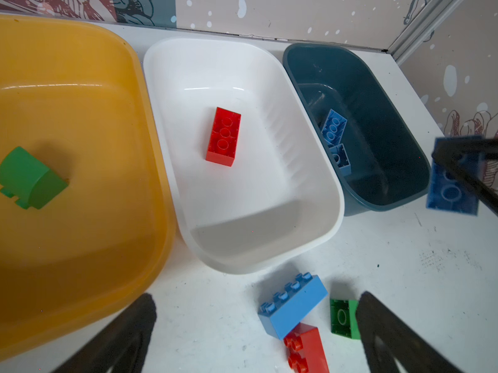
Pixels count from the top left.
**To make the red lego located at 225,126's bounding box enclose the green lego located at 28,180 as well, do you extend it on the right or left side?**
left

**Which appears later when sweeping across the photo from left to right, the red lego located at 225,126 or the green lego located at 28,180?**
the red lego

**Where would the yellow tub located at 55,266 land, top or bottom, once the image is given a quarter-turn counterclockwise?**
bottom

